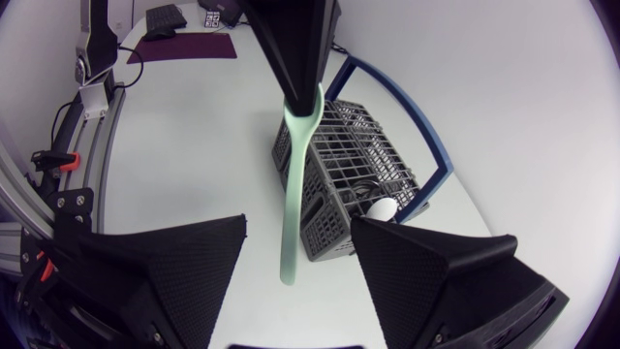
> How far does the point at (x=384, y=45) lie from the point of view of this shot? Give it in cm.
It's roughly 78.4 cm from the lens.
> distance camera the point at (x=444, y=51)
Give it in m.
It's 0.564 m away.
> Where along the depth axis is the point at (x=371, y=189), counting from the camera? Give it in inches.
That's 9.8 in.
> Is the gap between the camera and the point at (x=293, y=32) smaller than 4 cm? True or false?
false
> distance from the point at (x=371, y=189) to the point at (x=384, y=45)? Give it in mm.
Roughly 798 mm.
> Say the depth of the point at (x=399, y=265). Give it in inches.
Roughly 2.5 in.
